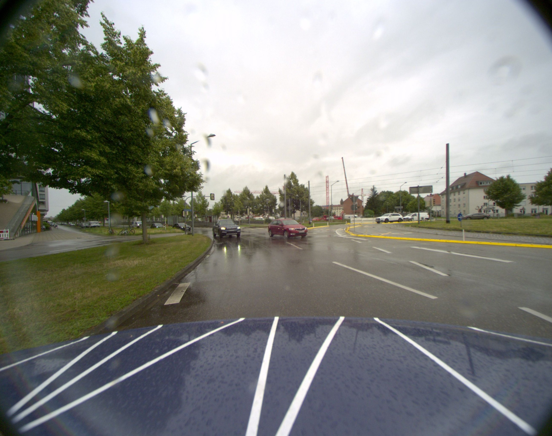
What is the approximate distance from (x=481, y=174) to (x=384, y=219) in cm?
7891

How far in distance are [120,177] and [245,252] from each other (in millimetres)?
5762

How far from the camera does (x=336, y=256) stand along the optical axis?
295 inches

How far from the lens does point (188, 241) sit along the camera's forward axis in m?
15.5

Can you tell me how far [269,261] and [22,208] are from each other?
41.7 m

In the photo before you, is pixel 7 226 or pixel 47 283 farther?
pixel 7 226

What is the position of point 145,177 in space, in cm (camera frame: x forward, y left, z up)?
(826, 561, 180)

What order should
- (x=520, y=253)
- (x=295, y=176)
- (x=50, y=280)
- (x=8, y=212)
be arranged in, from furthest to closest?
1. (x=295, y=176)
2. (x=8, y=212)
3. (x=520, y=253)
4. (x=50, y=280)

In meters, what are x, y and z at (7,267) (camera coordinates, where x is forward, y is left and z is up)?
(8.17, 11.35, -2.00)

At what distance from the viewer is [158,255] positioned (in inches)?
367

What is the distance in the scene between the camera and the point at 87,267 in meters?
7.96

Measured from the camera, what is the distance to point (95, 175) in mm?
6049

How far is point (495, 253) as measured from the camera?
22.2ft

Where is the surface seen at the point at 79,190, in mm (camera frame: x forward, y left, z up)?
(7910, 8056, 1226)

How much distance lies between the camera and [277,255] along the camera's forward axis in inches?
328

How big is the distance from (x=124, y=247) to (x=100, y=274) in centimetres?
869

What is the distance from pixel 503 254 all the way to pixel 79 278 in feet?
45.5

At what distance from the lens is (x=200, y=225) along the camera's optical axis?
45.4 m

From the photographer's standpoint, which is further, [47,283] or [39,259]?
[39,259]

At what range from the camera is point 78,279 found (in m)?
5.91

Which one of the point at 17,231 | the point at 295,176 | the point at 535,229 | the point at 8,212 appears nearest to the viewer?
the point at 535,229

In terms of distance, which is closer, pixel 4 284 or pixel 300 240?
pixel 4 284

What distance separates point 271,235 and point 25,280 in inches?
491
